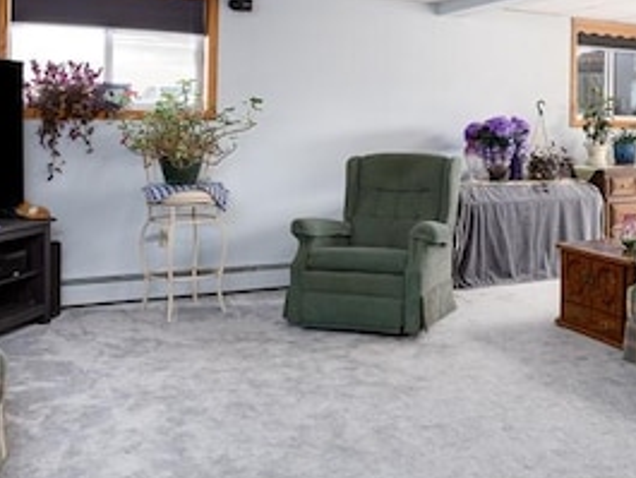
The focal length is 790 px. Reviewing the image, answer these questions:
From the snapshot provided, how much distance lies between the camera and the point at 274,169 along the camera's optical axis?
5.95 metres

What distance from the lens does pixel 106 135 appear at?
18.3ft

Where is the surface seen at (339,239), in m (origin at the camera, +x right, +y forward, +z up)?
(0.15, 5.06, 0.01)

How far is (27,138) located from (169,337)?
174 cm

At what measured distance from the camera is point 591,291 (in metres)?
4.37

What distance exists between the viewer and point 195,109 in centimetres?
576

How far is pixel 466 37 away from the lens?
6.38 metres

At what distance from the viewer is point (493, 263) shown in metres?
5.90

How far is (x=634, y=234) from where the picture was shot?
4.19 meters

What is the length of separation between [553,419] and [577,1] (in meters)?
3.71

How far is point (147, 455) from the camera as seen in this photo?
3104 mm

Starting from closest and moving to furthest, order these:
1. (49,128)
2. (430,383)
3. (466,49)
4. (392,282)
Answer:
(430,383), (392,282), (49,128), (466,49)

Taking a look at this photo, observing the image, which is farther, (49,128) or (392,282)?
(49,128)

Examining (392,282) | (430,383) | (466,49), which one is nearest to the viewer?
(430,383)

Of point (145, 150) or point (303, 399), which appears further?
point (145, 150)

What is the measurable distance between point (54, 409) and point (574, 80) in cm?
509

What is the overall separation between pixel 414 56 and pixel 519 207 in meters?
1.50

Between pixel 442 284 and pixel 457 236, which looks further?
pixel 457 236

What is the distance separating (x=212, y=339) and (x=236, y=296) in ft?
3.80

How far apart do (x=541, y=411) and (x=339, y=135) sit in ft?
10.7

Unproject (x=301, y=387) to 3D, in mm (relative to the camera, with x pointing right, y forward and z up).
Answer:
(-55, 3749, -662)

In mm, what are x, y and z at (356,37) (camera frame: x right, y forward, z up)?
(301, 6042, 1570)

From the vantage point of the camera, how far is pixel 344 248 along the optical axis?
4.82m
